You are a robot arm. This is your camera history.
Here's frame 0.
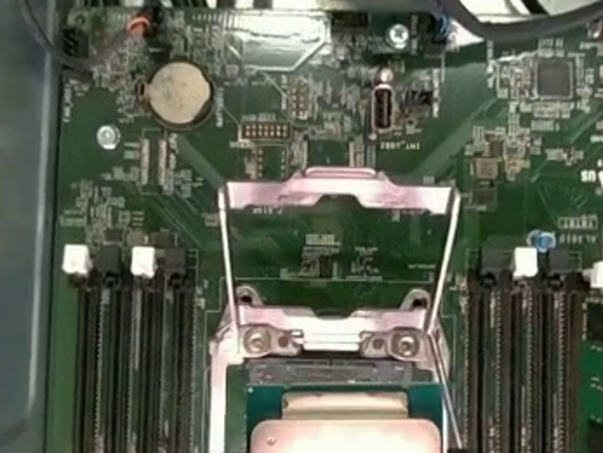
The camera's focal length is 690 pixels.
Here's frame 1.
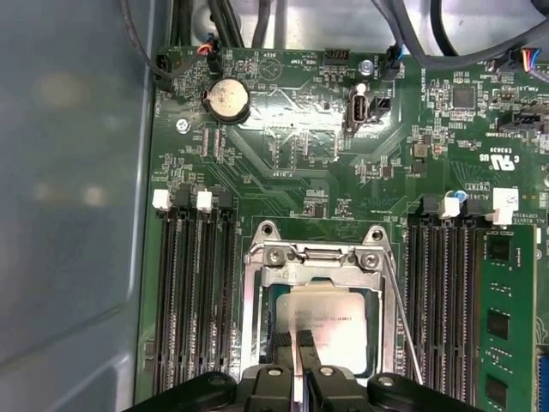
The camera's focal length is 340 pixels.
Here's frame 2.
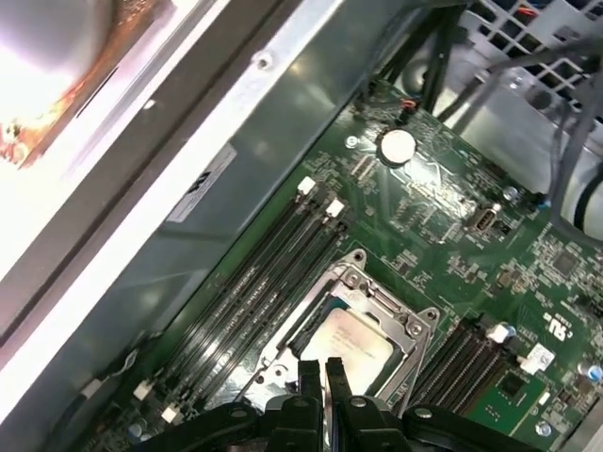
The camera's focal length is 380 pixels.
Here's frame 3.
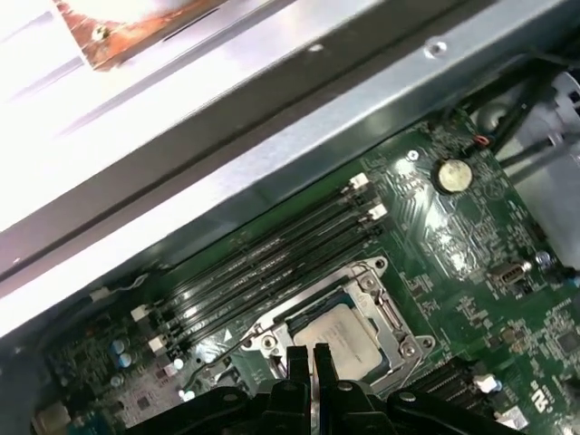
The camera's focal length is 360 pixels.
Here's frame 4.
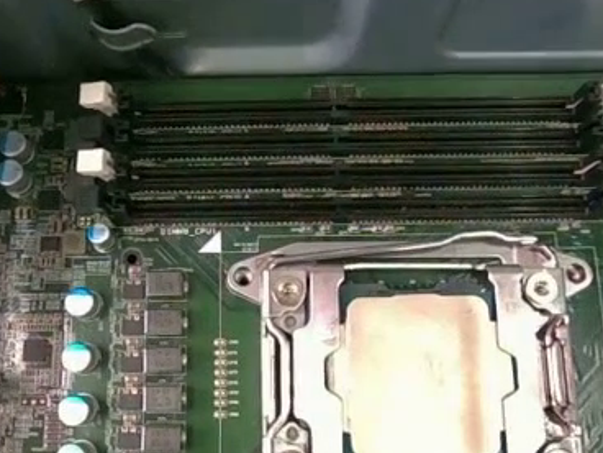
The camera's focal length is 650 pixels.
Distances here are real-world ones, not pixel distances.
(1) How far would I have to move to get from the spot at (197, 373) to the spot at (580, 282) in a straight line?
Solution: It comes to 111 mm.
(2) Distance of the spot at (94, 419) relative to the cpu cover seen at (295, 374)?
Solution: Around 56 mm, point to point.
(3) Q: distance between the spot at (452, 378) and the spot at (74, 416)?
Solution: Roughly 99 mm.
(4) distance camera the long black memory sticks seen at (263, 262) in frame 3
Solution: Its depth is about 218 mm.
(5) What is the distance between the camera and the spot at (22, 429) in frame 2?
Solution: 138 mm, roughly.
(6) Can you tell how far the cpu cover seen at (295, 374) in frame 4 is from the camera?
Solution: I'd say 173 mm.
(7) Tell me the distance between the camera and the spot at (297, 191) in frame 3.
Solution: 219 mm from the camera.
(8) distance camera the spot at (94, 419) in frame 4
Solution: I'd say 171 mm.
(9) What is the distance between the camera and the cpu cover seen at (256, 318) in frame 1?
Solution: That's 168 mm.
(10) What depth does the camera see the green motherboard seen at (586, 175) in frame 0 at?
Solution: About 224 mm from the camera.
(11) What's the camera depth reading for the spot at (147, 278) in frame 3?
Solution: Depth: 222 mm.
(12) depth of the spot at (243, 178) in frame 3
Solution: The depth is 73 mm.
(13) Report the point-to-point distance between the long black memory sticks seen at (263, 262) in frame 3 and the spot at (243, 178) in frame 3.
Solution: Best guess: 149 mm.
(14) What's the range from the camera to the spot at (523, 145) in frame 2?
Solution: The spot at (523, 145) in frame 2 sits about 240 mm away.
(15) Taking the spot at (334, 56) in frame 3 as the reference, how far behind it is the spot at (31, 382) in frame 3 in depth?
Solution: The spot at (31, 382) in frame 3 sits 100 mm further back.
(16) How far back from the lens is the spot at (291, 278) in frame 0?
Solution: About 223 mm from the camera.
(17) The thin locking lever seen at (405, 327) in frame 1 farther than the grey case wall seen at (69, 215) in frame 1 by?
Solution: Just about 53 mm.
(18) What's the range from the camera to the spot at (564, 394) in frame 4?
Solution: The camera is 175 mm from the spot at (564, 394) in frame 4.
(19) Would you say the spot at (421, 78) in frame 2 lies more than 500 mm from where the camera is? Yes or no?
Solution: No
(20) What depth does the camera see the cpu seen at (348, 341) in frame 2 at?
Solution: Roughly 214 mm from the viewpoint.
